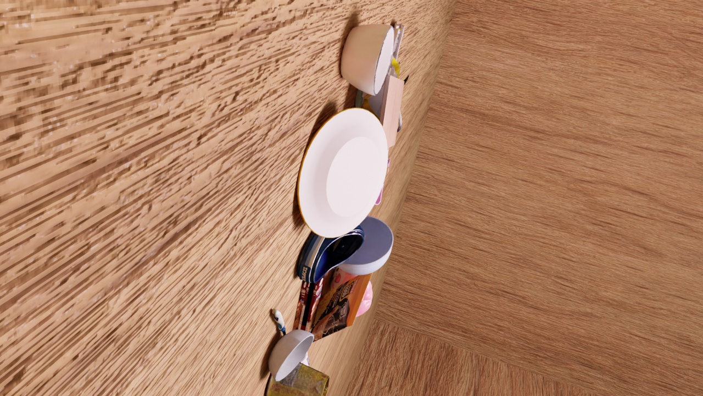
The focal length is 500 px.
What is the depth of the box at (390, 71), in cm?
102.8
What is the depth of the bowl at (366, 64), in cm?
85.0
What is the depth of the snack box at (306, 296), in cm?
107.1
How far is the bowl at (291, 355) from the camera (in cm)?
94.9
